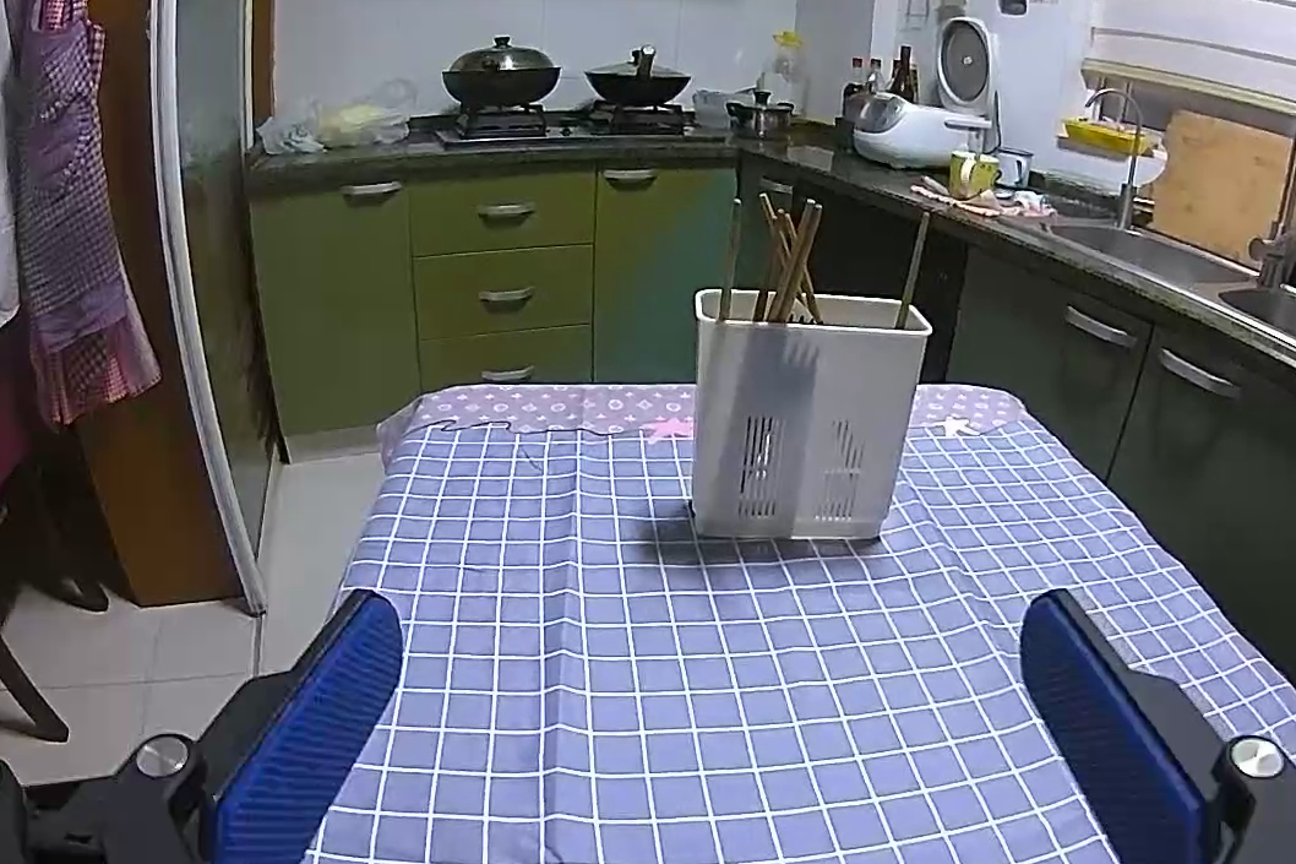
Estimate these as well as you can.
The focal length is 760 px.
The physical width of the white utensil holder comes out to 13.8 cm.
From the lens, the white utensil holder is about 47.5 cm away.
